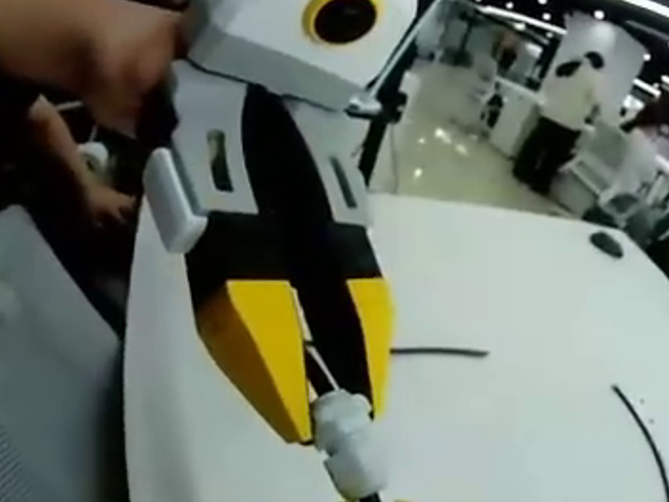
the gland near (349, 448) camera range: 10.0 cm.
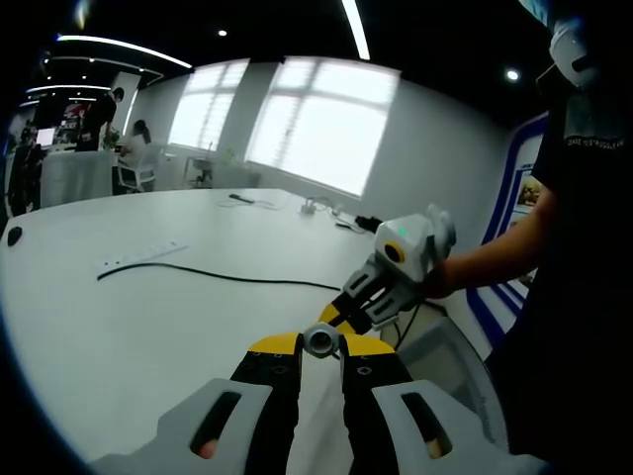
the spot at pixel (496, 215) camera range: 156.2 cm.
